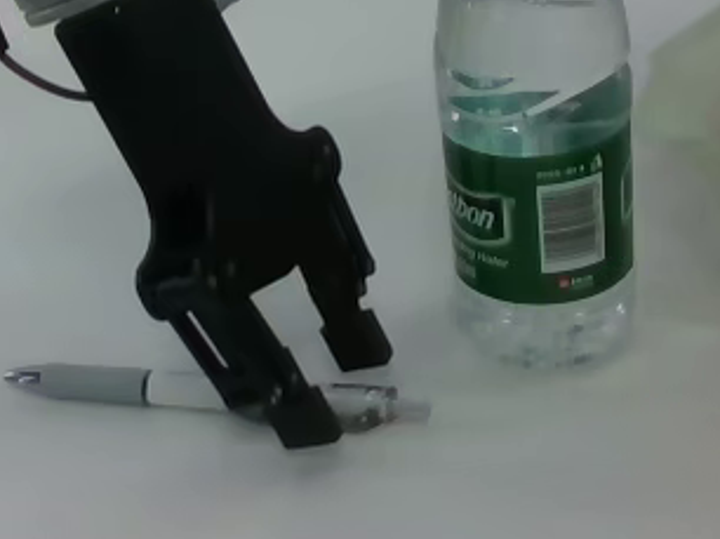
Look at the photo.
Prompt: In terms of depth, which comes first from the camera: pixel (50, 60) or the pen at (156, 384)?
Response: Looks like the pen at (156, 384).

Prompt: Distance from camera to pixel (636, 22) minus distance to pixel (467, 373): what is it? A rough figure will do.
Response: 24 cm behind.

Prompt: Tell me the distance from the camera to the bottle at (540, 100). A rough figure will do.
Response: 42 cm, roughly.

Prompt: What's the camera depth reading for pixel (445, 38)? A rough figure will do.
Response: About 43 cm.

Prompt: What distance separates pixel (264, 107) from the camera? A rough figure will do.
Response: It's roughly 41 cm from the lens.

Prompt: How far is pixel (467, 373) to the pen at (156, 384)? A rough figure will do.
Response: My estimate is 11 cm.

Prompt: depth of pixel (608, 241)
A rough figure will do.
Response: Approximately 44 cm.

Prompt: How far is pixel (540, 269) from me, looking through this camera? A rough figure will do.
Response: The depth is 44 cm.

